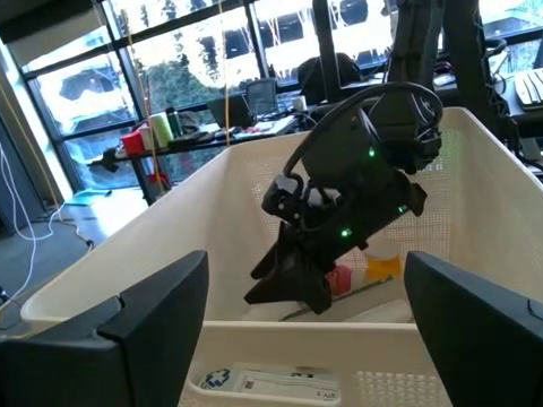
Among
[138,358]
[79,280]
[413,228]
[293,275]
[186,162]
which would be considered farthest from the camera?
[186,162]

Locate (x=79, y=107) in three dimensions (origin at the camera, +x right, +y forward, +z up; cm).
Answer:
(-219.2, 411.8, 109.2)

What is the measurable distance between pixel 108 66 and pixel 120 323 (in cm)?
434.1

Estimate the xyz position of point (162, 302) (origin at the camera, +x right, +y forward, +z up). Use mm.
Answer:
(-22, 74, -20)

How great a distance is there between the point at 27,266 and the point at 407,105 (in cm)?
350.1

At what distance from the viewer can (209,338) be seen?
0.17 metres

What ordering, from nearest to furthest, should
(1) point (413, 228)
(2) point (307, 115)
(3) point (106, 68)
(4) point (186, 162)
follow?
1. (1) point (413, 228)
2. (2) point (307, 115)
3. (4) point (186, 162)
4. (3) point (106, 68)

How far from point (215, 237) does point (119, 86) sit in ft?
12.94

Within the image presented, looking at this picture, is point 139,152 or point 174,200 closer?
point 174,200

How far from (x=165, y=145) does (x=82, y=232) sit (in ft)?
5.72

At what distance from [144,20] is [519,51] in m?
3.19

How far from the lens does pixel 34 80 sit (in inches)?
162.02

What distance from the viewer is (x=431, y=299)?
0.293ft

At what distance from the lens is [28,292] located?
8.501ft

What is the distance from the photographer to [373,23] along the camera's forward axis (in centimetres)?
278.2

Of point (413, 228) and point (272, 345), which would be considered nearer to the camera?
point (272, 345)

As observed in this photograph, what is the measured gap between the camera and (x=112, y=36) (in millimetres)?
3597

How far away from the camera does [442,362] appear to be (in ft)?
0.28

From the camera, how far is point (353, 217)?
35.5cm

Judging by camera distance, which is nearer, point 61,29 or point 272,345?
point 272,345

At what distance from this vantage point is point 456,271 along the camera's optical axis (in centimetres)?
8.8

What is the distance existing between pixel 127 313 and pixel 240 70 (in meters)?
3.58

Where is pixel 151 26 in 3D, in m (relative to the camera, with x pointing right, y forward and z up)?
(-1.158, 3.482, 1.699)
